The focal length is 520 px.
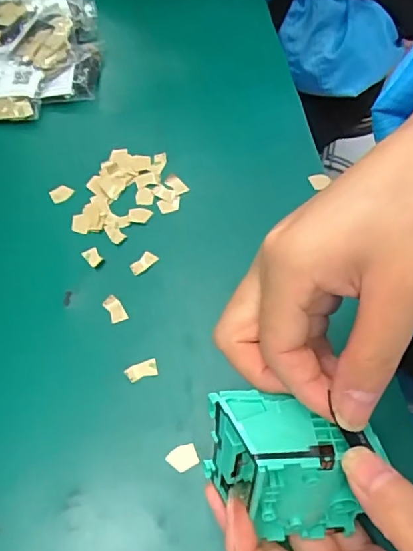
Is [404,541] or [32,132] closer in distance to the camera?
[404,541]

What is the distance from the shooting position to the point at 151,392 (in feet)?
1.071

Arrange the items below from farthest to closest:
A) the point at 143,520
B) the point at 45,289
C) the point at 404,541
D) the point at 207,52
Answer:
the point at 207,52, the point at 45,289, the point at 143,520, the point at 404,541

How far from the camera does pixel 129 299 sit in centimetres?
36.0

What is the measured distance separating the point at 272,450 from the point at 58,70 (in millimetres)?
386

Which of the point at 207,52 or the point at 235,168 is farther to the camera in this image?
the point at 235,168

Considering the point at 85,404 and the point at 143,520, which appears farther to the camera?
the point at 85,404

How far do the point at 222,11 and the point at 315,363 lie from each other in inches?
18.77

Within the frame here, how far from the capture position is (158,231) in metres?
0.391

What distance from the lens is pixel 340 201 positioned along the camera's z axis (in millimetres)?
204

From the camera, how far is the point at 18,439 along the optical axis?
31.4 centimetres

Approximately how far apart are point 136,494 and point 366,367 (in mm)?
168

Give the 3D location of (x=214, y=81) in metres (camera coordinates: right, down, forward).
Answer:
(0.010, -0.232, 0.637)

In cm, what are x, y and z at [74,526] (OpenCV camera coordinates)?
(-7.6, 14.4, 28.8)

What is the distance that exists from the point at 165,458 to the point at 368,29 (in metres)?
0.599

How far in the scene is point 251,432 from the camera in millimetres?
215

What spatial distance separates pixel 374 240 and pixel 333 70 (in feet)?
1.736

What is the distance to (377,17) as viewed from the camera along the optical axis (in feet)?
2.211

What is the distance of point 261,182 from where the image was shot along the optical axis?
2.668 ft

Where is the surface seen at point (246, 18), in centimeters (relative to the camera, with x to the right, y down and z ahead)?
(4.4, -28.3, 59.0)

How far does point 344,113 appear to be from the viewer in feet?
2.441

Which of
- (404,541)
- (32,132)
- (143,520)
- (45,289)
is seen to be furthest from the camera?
(32,132)
